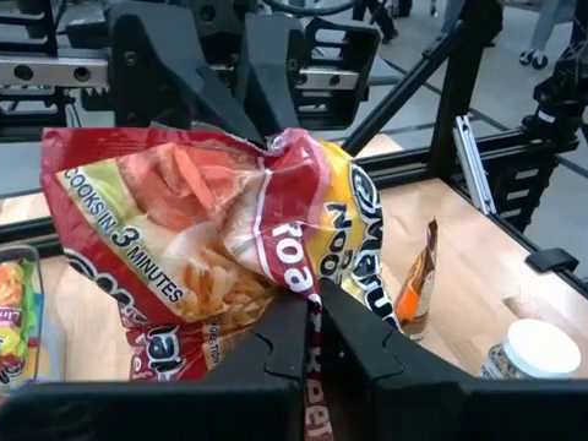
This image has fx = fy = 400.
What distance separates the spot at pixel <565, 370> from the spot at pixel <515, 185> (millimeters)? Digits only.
534

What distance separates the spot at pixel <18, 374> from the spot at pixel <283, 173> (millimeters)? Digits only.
347

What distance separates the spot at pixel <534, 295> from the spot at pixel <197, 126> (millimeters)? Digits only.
467

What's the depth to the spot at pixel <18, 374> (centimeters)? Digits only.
32

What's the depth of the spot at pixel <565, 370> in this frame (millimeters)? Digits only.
274

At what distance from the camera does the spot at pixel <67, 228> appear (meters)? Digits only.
0.10

